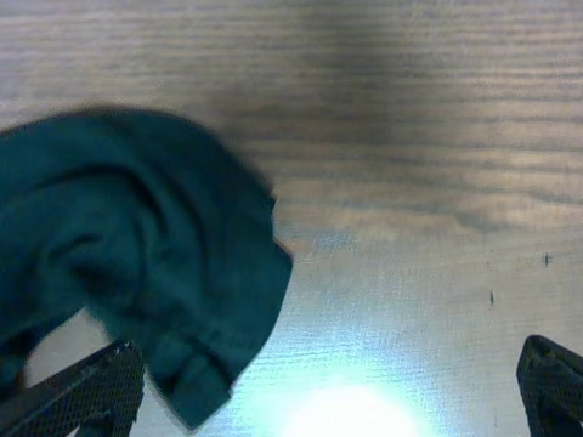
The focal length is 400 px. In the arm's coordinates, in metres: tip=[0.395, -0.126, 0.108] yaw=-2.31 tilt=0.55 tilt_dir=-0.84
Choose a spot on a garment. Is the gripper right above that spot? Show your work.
Garment: pixel (102, 211)
Where the gripper would land: (306, 302)
Gap right in the picture ≈ -0.094 m
Gap up in the picture ≈ 0.043 m
Picture right, in the arm's axes = (cos(yaw), sin(yaw)) = (cos(-2.31), sin(-2.31)) = (-0.674, -0.739)
Picture up, in the arm's axes = (-sin(yaw), cos(yaw)) = (0.739, -0.674)
Move = gap right × picture right + gap up × picture up = -0.094 × (-0.674, -0.739) + 0.043 × (0.739, -0.674) = (0.095, 0.040) m
Goal = tip + move = (0.395, -0.126) + (0.095, 0.040) = (0.490, -0.086) m
Distance to move = √(0.095² + 0.040²) = 0.103 m
Lined up (within 0.02 m)? 0.103 ≥ 0.02, so no
